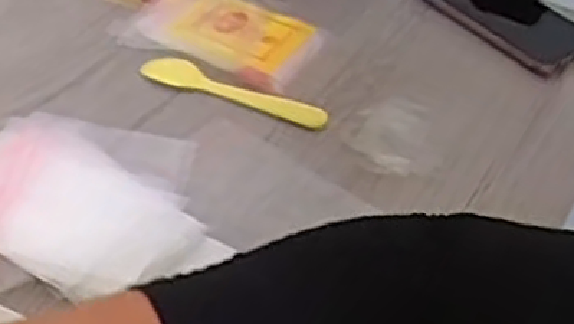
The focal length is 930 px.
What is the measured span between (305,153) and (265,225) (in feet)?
0.266

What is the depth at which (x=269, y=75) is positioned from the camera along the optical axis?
75.0 centimetres

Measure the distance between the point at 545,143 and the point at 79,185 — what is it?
0.368 metres

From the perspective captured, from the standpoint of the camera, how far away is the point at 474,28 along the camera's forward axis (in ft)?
2.830

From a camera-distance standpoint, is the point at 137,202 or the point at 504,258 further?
the point at 137,202

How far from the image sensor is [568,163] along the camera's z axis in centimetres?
73.3

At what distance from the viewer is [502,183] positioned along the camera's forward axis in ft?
2.332

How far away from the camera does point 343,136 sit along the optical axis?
694 millimetres

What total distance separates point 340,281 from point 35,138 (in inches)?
11.51

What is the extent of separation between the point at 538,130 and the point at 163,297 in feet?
1.422

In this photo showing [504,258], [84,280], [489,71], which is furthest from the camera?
[489,71]

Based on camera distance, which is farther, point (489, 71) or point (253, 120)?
point (489, 71)

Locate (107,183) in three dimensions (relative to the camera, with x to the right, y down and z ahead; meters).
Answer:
(-0.121, 0.015, 0.624)

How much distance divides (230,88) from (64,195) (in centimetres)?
19.0

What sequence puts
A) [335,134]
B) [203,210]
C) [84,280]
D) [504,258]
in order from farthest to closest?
[335,134] → [203,210] → [84,280] → [504,258]

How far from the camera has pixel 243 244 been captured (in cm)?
62.0

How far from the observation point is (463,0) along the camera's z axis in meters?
0.883

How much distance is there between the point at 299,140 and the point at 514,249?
0.281 metres

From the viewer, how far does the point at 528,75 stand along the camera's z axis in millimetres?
812

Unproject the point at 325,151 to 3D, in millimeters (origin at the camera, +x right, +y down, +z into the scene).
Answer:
(29, -7, 688)

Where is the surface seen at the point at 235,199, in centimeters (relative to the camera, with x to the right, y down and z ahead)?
(-3.6, 2.6, 64.8)

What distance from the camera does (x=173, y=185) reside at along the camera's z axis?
0.634 m

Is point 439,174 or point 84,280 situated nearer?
point 84,280
